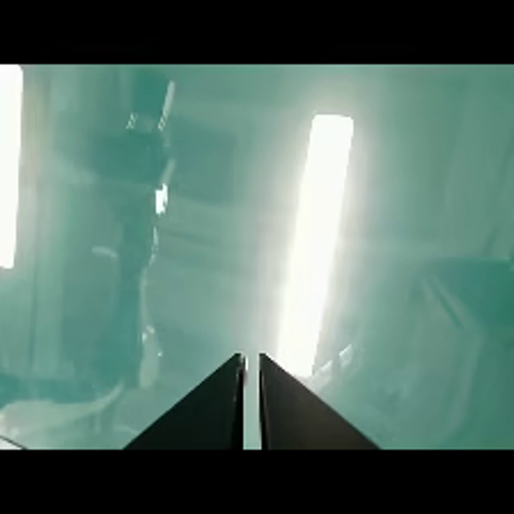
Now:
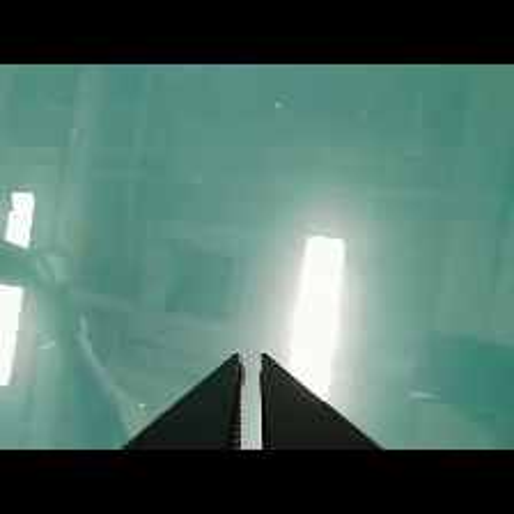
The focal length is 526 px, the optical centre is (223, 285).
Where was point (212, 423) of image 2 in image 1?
on the gripper
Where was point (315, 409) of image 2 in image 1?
on the gripper
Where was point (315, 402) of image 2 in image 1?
on the gripper
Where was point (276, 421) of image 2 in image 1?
on the gripper
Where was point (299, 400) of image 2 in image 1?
on the gripper
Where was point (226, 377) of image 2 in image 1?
on the gripper
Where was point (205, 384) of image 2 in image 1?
on the gripper
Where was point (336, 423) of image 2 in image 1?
on the gripper
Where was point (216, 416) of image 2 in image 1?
on the gripper
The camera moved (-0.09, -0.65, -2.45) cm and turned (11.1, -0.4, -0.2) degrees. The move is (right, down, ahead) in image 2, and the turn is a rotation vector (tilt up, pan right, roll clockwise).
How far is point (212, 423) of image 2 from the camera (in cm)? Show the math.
Match in image 1: it moves with the camera, so can't triangulate
Estimated depth ≈ 11.6 cm
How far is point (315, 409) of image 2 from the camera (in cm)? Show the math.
Match in image 1: it moves with the camera, so can't triangulate
Estimated depth ≈ 12.2 cm
